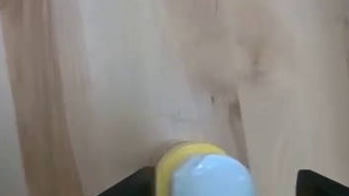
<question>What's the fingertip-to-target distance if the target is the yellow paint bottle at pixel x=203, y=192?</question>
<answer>It measures 20 millimeters.</answer>
